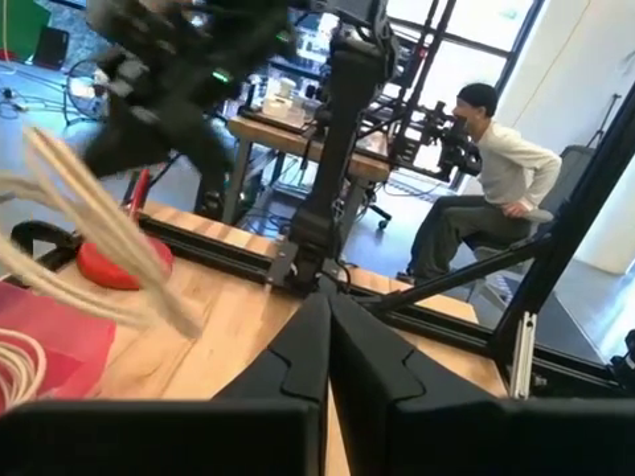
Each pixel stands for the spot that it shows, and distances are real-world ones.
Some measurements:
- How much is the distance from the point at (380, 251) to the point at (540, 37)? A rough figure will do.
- 2.6 metres
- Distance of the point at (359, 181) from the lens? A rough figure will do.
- 2.0 metres
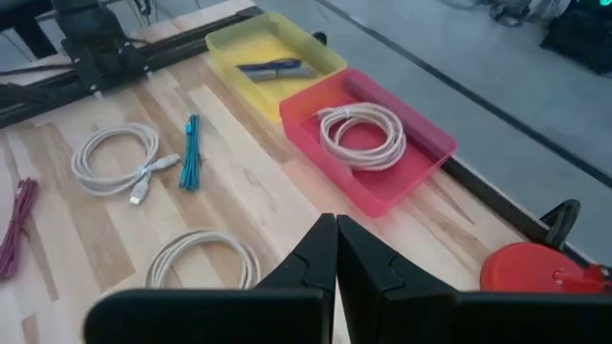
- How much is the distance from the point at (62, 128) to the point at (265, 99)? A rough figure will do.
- 0.4 metres
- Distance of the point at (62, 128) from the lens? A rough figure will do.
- 0.6 metres
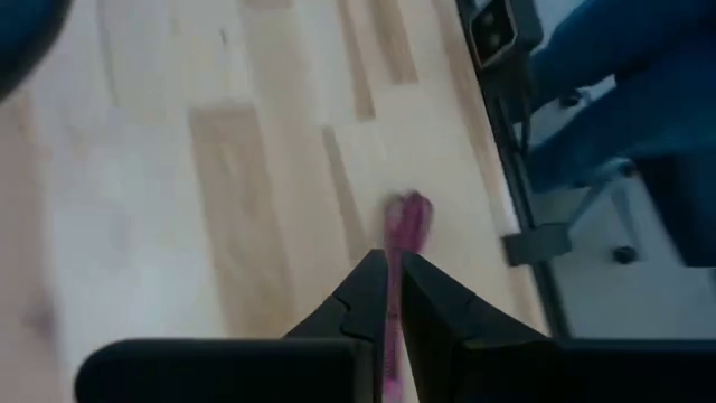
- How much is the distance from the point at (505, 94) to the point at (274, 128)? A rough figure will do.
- 0.2 metres
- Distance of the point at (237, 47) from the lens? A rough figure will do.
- 0.3 metres
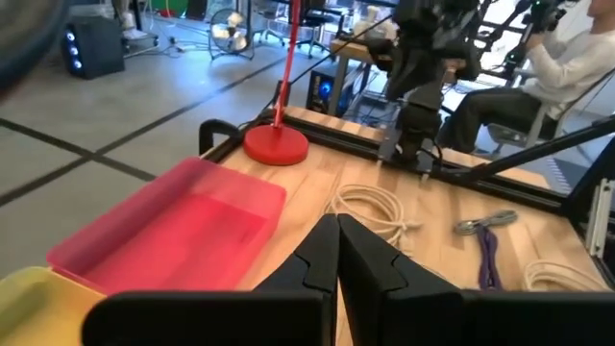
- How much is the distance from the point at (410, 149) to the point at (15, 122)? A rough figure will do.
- 2.8 metres
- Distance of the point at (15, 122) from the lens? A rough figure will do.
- 2.2 metres
